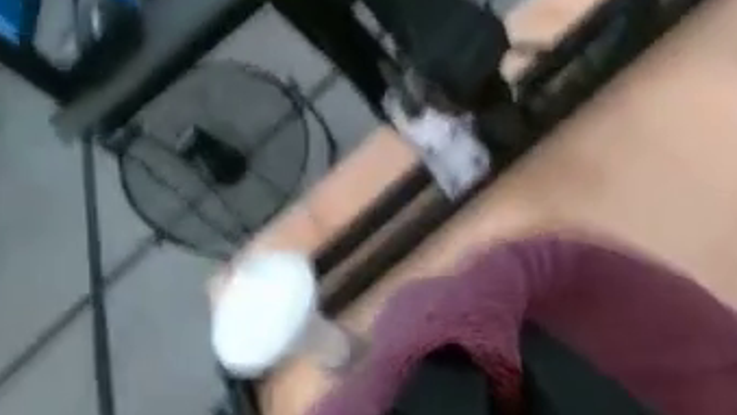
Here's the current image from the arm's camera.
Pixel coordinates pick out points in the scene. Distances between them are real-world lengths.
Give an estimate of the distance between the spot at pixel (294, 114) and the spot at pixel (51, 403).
4.6 ft
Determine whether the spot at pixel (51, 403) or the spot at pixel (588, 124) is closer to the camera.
the spot at pixel (588, 124)
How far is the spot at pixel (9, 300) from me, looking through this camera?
10.6 ft
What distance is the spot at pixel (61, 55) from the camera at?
3.3 ft
